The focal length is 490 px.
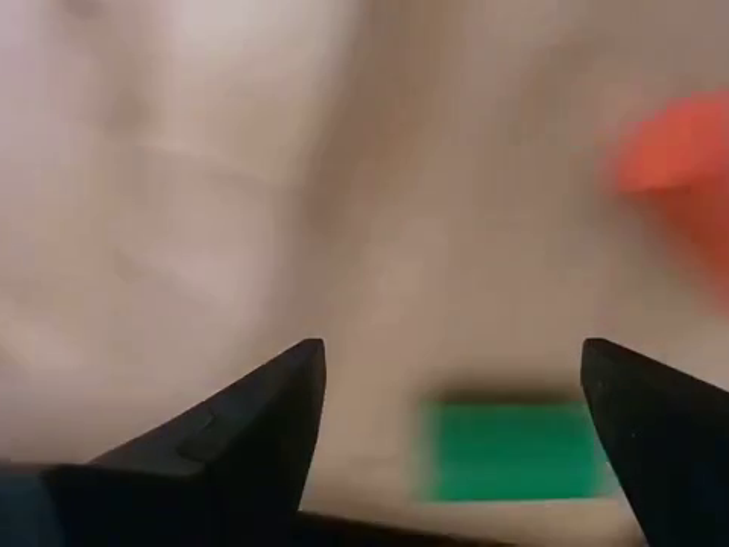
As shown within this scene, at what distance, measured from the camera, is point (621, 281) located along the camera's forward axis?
13.4 centimetres

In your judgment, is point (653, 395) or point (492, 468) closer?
point (653, 395)

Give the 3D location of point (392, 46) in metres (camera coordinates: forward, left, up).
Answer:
(0.106, -0.006, 0.049)

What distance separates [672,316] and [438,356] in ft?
0.233

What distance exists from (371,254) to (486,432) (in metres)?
0.068

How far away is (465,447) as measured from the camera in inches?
5.79

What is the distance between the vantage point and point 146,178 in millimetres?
123

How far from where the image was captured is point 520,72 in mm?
107

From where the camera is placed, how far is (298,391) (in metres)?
0.088

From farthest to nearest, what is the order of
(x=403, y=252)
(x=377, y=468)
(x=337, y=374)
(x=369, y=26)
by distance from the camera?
(x=377, y=468) > (x=337, y=374) > (x=403, y=252) > (x=369, y=26)

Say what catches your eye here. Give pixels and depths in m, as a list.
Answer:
- green block (512, 447): 0.146 m
- red block (728, 192): 0.119 m

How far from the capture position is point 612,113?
4.35 inches

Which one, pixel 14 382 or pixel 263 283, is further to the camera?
pixel 14 382

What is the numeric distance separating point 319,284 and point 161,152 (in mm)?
51

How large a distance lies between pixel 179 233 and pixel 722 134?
13.7 cm

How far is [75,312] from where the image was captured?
0.144m

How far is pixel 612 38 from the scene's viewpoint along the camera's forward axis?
10.3cm

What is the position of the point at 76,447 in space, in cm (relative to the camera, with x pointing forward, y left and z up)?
(17.4, 9.8, -5.9)
